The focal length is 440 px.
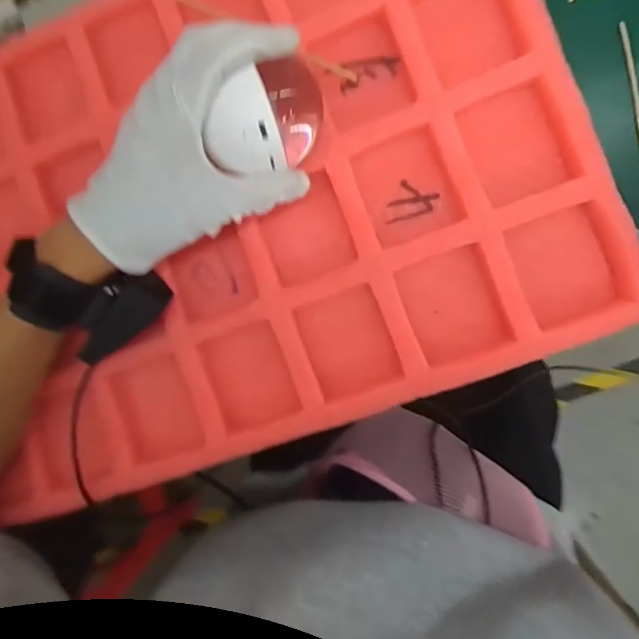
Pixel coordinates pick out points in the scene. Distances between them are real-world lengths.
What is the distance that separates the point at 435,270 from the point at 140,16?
0.873 ft

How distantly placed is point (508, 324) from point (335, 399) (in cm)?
11.7

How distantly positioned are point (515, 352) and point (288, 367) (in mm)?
140

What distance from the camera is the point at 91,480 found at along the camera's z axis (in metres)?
0.311

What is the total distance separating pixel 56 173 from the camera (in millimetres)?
269

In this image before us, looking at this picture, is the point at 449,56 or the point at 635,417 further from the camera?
the point at 635,417

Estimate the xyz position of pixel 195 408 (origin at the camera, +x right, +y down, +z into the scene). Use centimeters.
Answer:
(-8.4, 5.7, 30.2)

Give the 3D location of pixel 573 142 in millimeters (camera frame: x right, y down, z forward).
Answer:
(149, -106, 257)

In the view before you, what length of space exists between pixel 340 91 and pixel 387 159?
0.057 meters

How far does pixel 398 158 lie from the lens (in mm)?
272

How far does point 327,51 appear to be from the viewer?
0.261 meters

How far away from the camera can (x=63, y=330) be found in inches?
10.58

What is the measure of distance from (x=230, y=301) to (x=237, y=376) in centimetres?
5.0

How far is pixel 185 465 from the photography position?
1.012ft

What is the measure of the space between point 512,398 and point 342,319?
313mm

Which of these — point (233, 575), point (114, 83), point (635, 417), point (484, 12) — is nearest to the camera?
point (484, 12)

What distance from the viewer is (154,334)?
0.955ft

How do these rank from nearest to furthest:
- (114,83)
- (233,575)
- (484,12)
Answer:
(484,12) → (114,83) → (233,575)

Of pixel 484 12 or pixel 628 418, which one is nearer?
pixel 484 12

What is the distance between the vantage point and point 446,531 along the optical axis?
1.312 ft

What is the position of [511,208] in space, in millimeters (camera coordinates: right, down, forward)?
(114, -68, 266)

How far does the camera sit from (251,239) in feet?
0.921

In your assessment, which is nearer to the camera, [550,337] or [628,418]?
[550,337]
